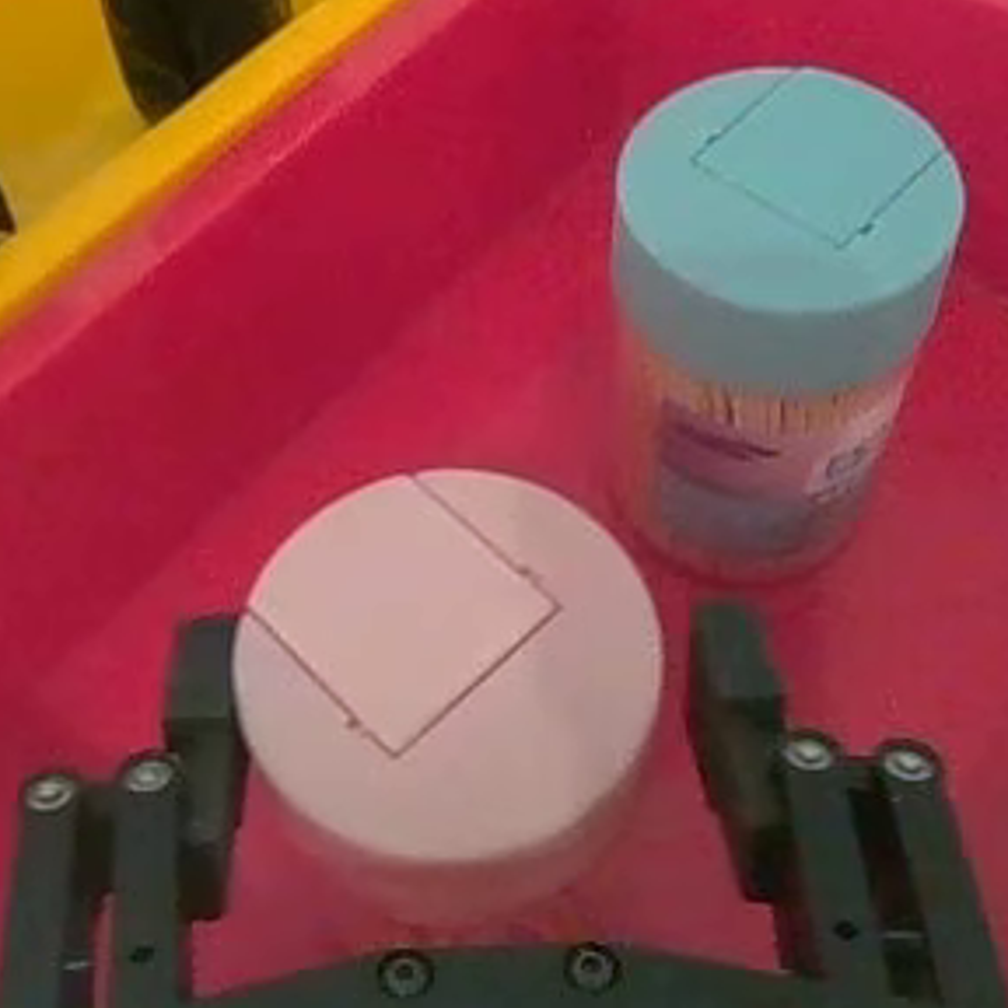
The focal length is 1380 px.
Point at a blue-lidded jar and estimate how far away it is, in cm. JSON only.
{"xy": [785, 229], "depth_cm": 19.2}
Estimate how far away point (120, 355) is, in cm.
22.0
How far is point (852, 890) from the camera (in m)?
0.126
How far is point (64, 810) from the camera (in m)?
0.134
